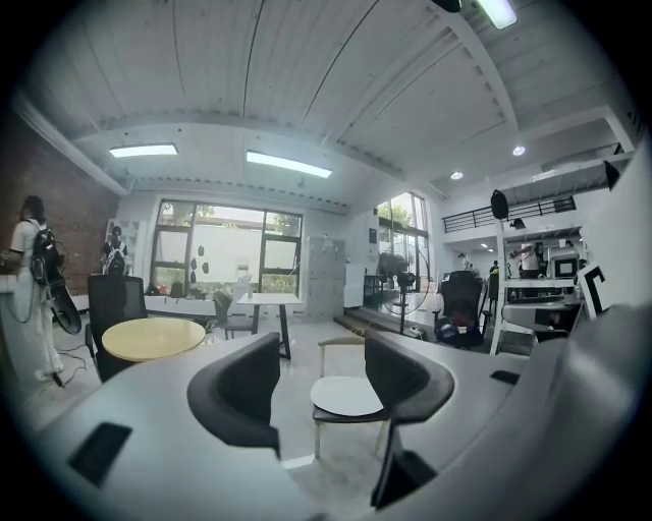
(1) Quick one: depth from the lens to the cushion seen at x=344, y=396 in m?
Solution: About 0.7 meters.
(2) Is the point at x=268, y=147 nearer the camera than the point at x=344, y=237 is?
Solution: Yes
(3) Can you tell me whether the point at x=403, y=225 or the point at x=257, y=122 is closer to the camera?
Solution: The point at x=257, y=122 sits closer.
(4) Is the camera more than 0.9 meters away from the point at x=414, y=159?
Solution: Yes
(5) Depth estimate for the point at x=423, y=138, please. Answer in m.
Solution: I'd estimate 1.7 meters.
